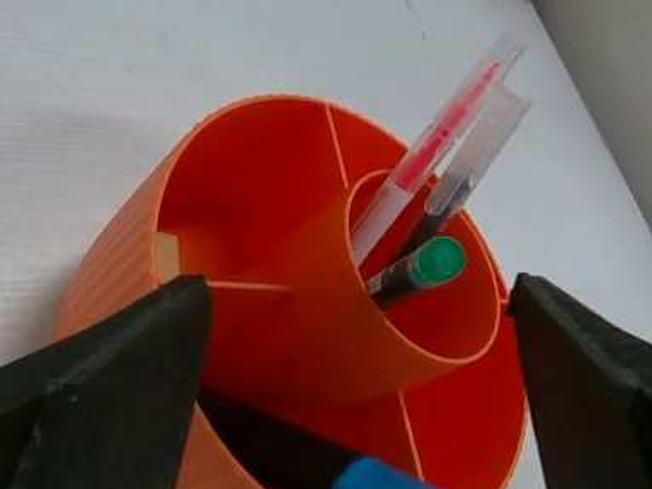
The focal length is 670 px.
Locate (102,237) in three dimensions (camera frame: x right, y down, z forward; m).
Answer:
(-0.065, -0.002, 0.202)

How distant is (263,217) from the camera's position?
263 mm

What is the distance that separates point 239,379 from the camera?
20.6 cm

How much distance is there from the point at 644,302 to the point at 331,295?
1.575ft

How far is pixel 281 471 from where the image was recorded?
18.0 cm

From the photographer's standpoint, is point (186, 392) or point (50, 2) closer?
point (186, 392)

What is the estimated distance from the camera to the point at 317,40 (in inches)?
16.79

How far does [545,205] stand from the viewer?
1.727ft

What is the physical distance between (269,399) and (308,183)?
79 mm

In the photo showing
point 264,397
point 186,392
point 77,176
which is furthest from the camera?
point 77,176

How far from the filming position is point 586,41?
76.0 centimetres

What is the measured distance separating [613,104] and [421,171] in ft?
2.102

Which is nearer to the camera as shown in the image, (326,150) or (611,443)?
(611,443)

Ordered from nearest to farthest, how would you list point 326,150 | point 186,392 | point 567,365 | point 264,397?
point 567,365
point 186,392
point 264,397
point 326,150

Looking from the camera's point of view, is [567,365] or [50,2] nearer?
[567,365]

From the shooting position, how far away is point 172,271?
235 mm

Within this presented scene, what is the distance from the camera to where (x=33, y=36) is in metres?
0.292

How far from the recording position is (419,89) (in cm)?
48.0

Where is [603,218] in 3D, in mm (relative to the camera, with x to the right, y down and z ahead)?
(253, -23, 587)

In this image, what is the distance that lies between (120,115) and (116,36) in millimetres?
46

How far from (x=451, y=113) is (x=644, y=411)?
12.7 cm

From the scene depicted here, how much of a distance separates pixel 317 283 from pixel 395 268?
0.093ft

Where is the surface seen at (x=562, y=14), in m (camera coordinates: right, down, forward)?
(0.290, -0.282, 0.782)
